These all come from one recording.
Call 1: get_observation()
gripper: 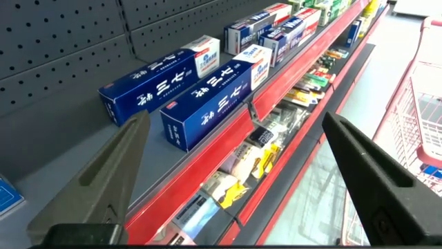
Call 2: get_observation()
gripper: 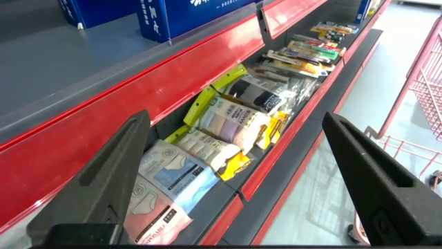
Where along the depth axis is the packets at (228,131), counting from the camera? approx. 655 mm
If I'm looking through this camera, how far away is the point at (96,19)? approx. 249 mm
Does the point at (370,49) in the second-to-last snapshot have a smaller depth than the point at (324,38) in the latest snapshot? no
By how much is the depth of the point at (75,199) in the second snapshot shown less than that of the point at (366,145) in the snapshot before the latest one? 30 mm
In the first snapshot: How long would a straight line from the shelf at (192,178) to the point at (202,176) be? approx. 19 mm
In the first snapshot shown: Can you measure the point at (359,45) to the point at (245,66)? approx. 1404 mm
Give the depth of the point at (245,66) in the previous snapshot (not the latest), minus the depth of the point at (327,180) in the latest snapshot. -810 mm
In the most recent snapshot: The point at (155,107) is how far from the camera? approx. 189 mm
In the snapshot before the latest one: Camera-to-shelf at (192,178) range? approx. 301 mm
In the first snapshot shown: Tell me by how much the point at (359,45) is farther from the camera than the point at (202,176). approx. 1096 mm
